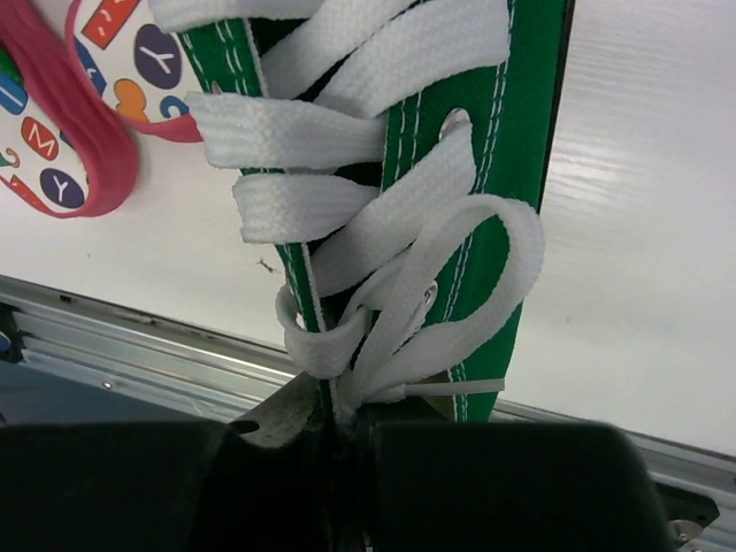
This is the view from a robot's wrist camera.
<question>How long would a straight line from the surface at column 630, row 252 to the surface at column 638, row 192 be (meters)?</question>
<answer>Close to 0.036 m.</answer>
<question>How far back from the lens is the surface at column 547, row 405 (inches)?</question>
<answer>Maybe 13.0 in.</answer>
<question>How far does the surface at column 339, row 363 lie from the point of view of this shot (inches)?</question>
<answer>Roughly 3.5 in from the viewpoint.</answer>
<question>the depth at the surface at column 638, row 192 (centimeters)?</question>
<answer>It's roughly 23.2 cm from the lens.</answer>
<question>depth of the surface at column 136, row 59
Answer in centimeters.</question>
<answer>20.5 cm.</answer>
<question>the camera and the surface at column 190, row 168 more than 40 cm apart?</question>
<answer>no</answer>
